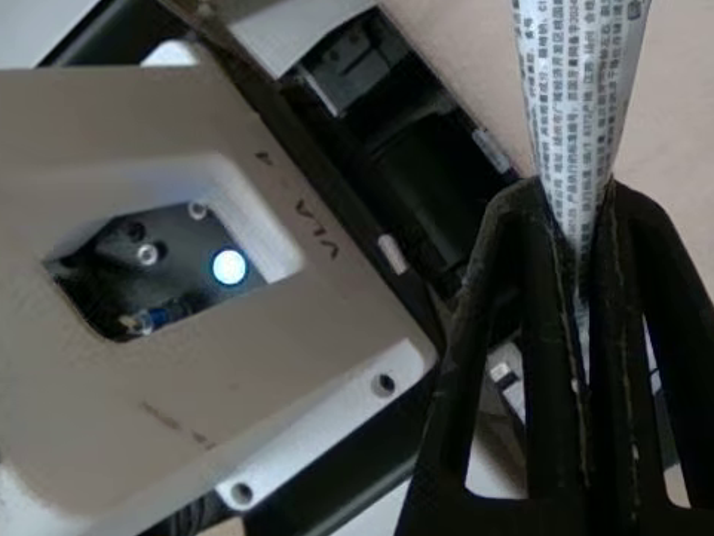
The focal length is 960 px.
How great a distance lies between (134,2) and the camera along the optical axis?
1.519ft

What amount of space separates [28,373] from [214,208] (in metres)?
0.208

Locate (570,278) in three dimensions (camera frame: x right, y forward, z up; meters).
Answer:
(0.024, 0.108, -0.001)

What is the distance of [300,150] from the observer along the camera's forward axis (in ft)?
1.572

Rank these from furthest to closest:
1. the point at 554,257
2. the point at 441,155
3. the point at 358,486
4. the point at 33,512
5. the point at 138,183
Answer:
the point at 441,155
the point at 358,486
the point at 138,183
the point at 33,512
the point at 554,257

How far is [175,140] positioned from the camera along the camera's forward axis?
396mm

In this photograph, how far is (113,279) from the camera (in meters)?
0.518

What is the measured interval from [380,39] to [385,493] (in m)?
0.483

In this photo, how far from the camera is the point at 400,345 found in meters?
0.438

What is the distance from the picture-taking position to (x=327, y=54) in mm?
838

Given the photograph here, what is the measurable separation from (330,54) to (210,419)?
59.0 centimetres

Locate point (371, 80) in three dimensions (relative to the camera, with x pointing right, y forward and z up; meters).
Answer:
(0.014, 0.826, 0.163)

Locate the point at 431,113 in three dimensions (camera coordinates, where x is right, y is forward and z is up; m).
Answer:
(0.066, 0.840, 0.138)

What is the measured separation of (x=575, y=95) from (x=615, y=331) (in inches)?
1.02

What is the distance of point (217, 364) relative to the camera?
0.318m

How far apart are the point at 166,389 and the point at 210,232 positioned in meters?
0.208

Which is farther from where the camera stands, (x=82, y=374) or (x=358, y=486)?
(x=358, y=486)

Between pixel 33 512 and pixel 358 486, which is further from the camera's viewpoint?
pixel 358 486

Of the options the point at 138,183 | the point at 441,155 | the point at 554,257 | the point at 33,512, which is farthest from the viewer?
the point at 441,155

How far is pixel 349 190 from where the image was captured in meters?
0.491

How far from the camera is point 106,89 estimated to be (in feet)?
1.231

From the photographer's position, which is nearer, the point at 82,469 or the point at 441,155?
the point at 82,469

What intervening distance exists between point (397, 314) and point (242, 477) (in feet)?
0.384
